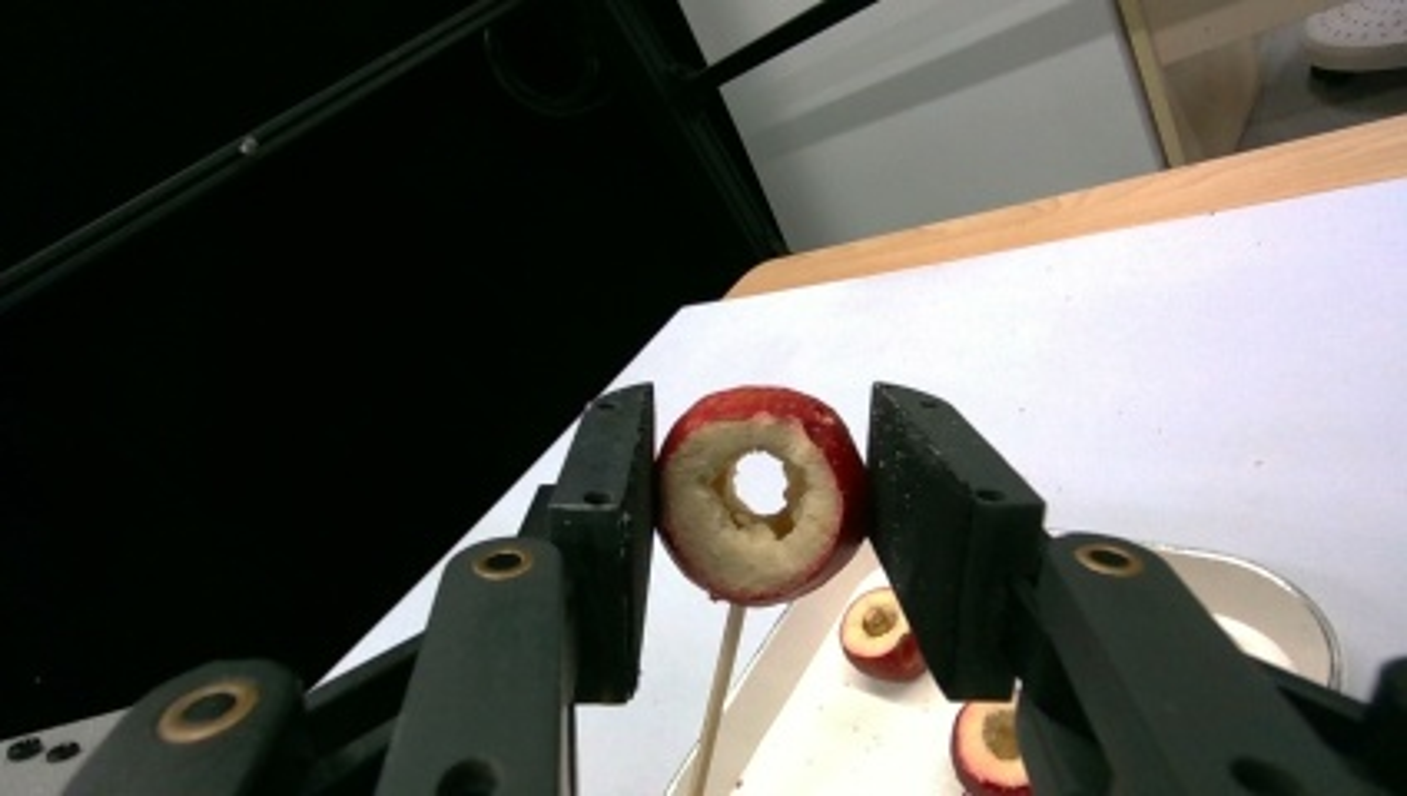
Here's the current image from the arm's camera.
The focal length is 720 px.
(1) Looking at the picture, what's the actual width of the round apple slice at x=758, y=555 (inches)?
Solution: approximately 1.0 in
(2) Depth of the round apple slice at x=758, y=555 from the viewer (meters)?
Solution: approximately 0.083 m
